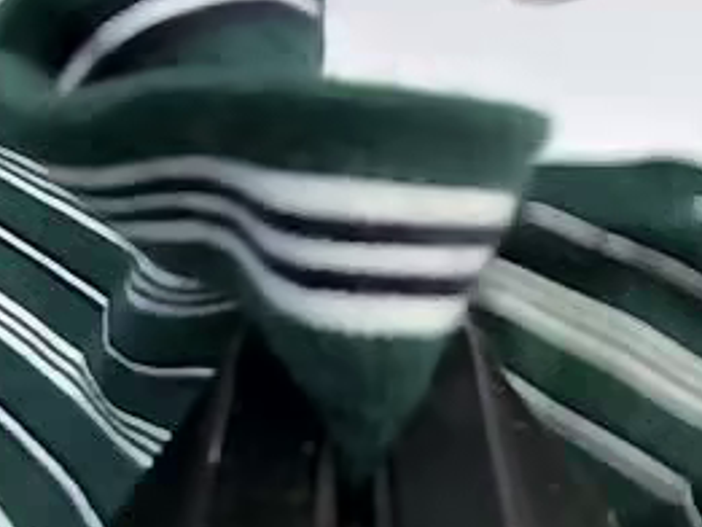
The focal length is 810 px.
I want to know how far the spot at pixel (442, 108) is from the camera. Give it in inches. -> Maybe 2.3 in.
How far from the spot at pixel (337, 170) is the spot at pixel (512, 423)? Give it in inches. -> Approximately 1.0 in.
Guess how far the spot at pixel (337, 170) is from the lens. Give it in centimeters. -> Looks like 6.0 cm.
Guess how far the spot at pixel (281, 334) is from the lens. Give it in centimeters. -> Depth: 6.8 cm.
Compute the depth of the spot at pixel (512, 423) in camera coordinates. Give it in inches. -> That's 2.6 in.
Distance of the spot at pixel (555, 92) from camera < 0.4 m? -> Yes
